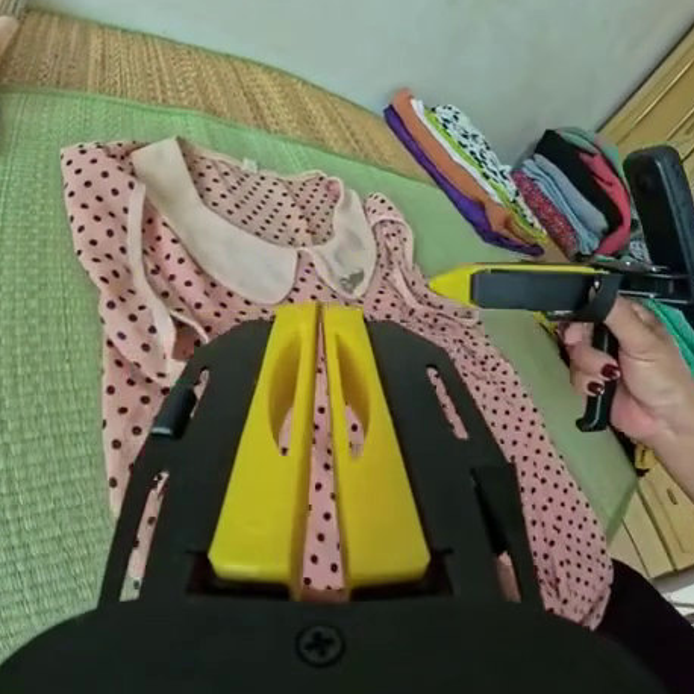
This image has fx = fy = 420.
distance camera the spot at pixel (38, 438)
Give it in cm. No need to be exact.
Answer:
I'd say 26 centimeters.
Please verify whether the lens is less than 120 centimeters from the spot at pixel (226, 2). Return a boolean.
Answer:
True
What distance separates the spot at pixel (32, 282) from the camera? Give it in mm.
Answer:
About 314 millimeters from the camera.
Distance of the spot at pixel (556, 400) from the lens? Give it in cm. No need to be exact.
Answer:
I'd say 76 centimeters.
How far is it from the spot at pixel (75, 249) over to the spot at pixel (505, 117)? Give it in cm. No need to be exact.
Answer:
roughly 164 centimeters
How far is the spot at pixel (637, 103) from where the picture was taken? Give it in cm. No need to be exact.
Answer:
Close to 163 centimeters.
